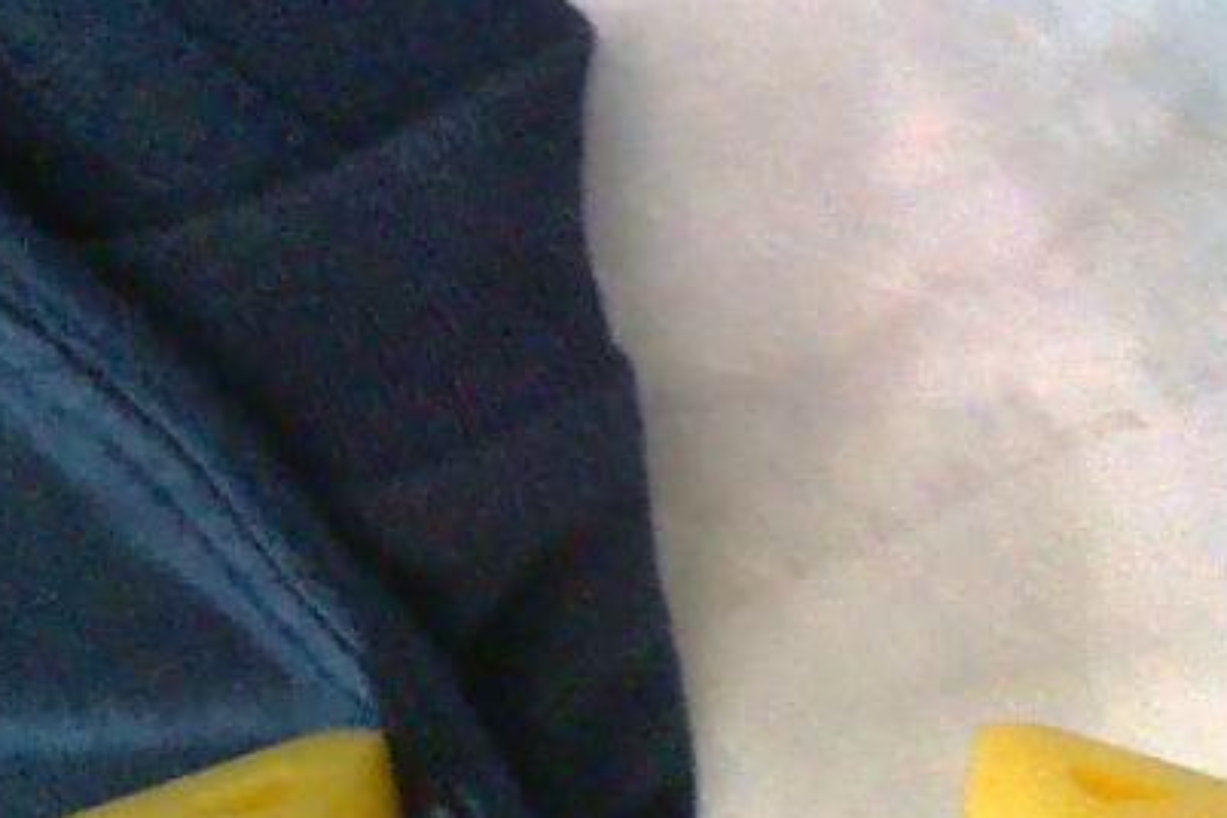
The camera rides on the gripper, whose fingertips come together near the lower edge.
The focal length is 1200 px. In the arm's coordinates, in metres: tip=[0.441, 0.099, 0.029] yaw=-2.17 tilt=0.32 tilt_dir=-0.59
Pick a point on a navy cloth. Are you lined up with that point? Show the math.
Navy cloth: pixel (166, 395)
Spot straight below the gripper: (676, 752)
Error right in the image ≈ -0.039 m
Error up in the image ≈ 0.032 m
Image right, in the arm's axes = (cos(yaw), sin(yaw)) = (cos(-2.17), sin(-2.17)) = (-0.564, -0.826)
Image up, in the arm's axes = (-sin(yaw), cos(yaw)) = (0.826, -0.564)
Move = error right × image right + error up × image up = -0.039 × (-0.564, -0.826) + 0.032 × (0.826, -0.564) = (0.048, 0.014) m
Target = tip + move = (0.441, 0.099) + (0.048, 0.014) = (0.489, 0.113) m
Distance to move = √(0.048² + 0.014²) = 0.050 m
Lined up (within 0.02 m)? 0.050 ≥ 0.02, so no
